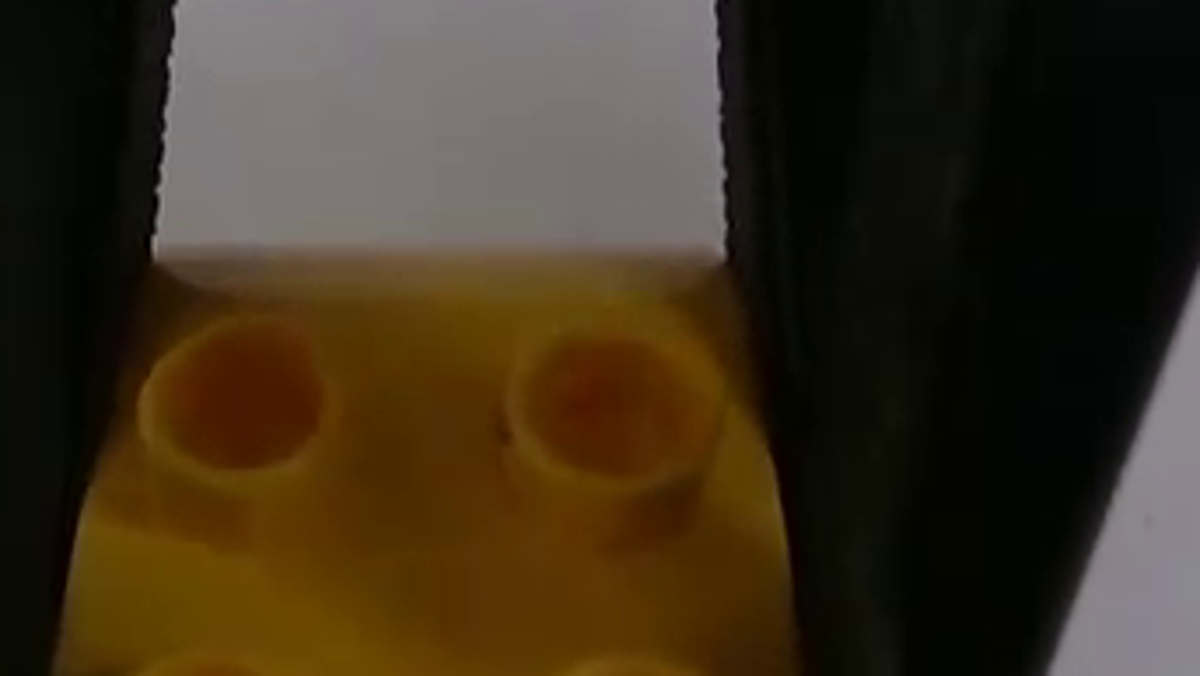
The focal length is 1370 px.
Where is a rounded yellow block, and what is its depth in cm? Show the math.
Position in the image: (610, 411)
Endpoints: (502, 400), (704, 468)
Apparent size = √((704 - 502)² + (468 - 400)²) = 213 px
Actual size ≈ 1.0 cm
Distance = focal length × actual size / apparent size = 1370 × 1.0 / 213 = 6.4 cm
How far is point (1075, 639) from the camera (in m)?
0.119
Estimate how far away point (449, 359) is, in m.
0.072
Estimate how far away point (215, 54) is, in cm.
17.0
